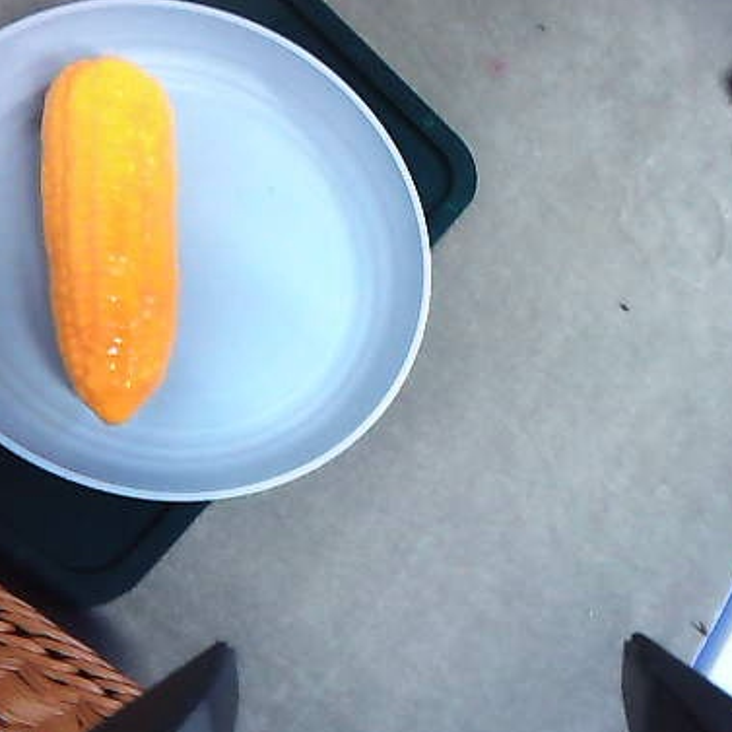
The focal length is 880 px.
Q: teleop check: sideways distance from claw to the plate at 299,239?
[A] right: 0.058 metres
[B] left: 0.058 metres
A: B
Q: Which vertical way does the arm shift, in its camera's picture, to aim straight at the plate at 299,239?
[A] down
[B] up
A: B
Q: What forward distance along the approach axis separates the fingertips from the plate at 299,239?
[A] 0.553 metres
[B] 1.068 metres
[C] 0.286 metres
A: C
